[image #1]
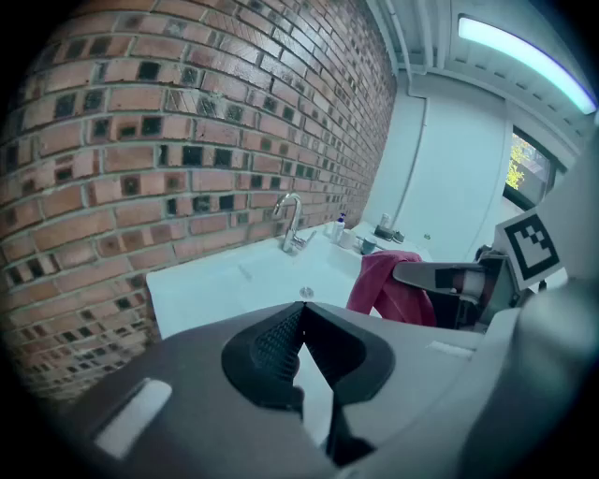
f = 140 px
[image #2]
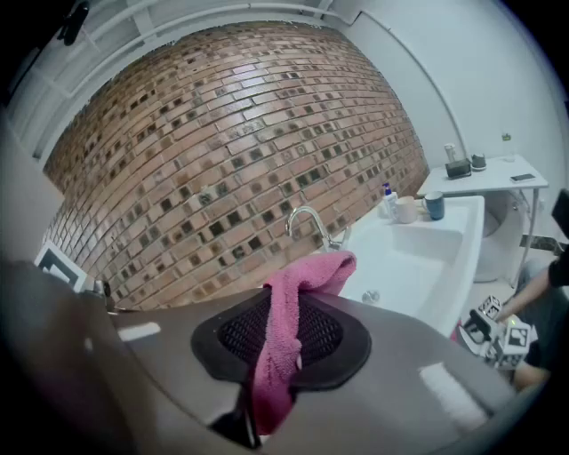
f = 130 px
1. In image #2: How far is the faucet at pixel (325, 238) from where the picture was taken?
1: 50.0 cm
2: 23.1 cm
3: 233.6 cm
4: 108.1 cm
1
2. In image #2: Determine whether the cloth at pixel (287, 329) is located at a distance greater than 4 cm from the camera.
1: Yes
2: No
1
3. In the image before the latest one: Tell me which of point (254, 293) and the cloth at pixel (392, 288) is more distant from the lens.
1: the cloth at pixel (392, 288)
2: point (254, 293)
2
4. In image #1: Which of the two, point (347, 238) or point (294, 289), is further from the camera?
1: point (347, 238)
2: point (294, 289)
1
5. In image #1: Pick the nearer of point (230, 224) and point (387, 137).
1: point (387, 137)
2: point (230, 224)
2
